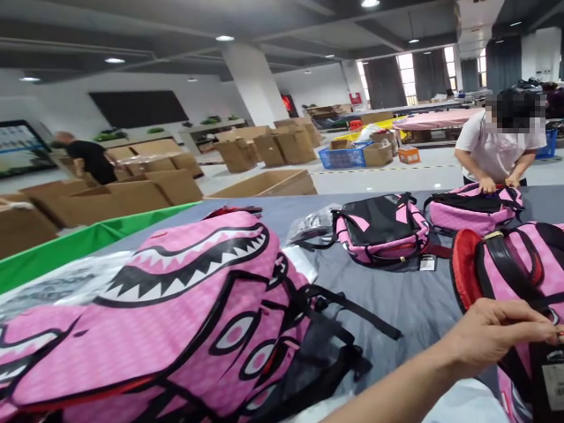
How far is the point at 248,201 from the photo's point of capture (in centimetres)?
221.1

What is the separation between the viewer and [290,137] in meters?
5.411

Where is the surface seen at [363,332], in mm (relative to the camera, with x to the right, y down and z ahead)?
(221, 441, 819)

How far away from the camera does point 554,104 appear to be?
2867 mm

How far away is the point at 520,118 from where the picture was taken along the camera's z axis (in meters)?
0.785

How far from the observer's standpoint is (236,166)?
23.467 ft

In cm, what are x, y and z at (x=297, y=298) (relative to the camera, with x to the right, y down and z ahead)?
(4.9, 31.1, 86.2)

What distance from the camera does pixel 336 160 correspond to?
15.691ft

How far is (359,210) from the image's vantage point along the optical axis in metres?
1.275

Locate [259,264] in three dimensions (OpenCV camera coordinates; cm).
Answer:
(-4.1, 15.7, 74.8)

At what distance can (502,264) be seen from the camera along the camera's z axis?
31.5 cm

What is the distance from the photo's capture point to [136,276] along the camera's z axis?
2.738ft
